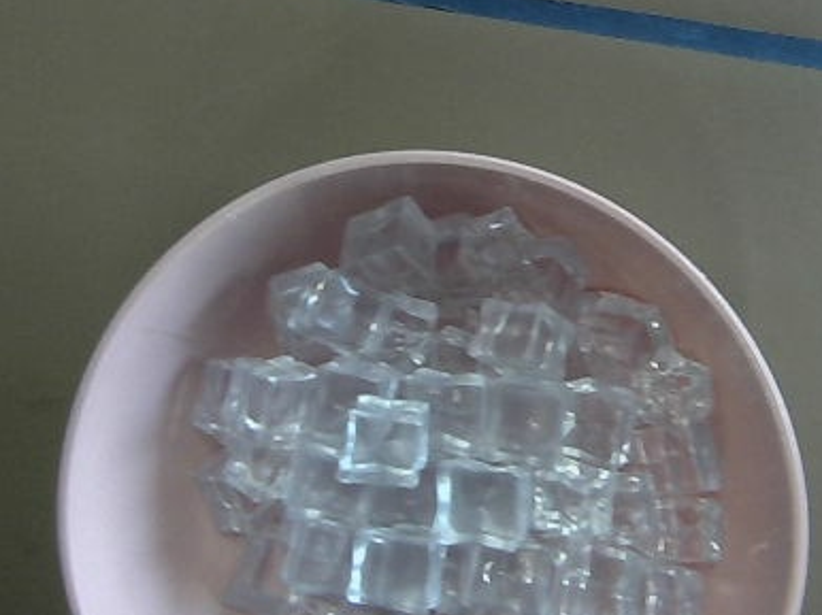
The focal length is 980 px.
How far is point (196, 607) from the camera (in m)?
0.313
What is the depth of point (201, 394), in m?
0.322
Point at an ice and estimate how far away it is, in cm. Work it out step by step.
Position in the image: (397, 562)
Edge pixels: (353, 568), (440, 573)
Span in pixels = √((440 − 353)² + (573 − 568)²) = 87 px
Real span ≈ 2.8 cm
Distance = focal length × real span / span in pixels = 980 × 2.8 / 87 = 31.5 cm
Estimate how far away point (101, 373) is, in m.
0.269
